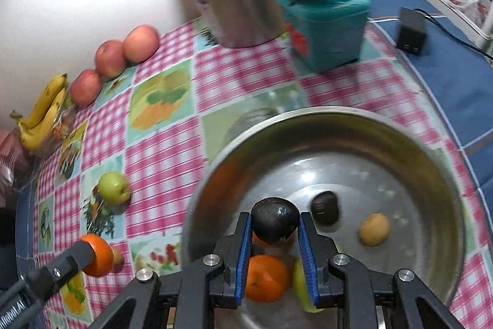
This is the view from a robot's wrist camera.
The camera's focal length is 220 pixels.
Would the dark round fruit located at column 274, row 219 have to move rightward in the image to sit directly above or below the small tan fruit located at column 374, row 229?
yes
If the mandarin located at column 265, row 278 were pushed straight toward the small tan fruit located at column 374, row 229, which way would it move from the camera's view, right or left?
right
